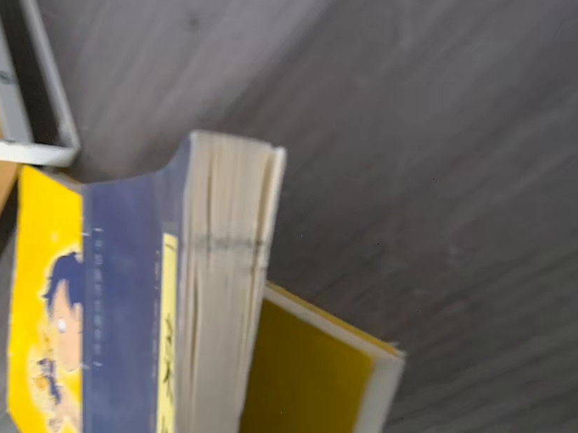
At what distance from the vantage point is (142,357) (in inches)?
5.60

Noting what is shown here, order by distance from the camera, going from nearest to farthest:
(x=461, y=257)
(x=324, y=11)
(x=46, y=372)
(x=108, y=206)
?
(x=461, y=257), (x=324, y=11), (x=108, y=206), (x=46, y=372)

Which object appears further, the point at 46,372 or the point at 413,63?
the point at 46,372

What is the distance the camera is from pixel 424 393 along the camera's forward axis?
4.54 inches

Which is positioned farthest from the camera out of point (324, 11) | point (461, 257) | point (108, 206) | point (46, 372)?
point (46, 372)

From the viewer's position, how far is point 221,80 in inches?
6.71

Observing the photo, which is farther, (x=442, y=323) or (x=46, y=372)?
(x=46, y=372)

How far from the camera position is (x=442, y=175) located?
11.9 centimetres

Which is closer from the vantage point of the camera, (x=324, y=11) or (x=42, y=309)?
(x=324, y=11)

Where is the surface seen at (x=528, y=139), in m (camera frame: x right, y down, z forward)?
(0.048, -0.013, 0.109)

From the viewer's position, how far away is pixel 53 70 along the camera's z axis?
0.252m

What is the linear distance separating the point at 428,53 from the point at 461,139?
0.071ft

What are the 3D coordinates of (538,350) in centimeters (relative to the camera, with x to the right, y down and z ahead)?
(5.0, 2.6, 10.3)

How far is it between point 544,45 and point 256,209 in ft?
0.233

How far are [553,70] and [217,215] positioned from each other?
0.248 feet

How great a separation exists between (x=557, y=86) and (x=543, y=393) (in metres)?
0.057

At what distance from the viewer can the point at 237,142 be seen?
0.074 m

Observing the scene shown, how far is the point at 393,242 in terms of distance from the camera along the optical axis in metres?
0.124

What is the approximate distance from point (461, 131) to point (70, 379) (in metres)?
0.184

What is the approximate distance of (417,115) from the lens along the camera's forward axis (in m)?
0.124

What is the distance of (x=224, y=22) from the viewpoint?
171 mm

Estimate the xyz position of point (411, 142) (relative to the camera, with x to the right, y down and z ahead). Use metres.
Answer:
(0.028, -0.016, 0.124)

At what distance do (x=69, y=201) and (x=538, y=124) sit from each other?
17.0 cm
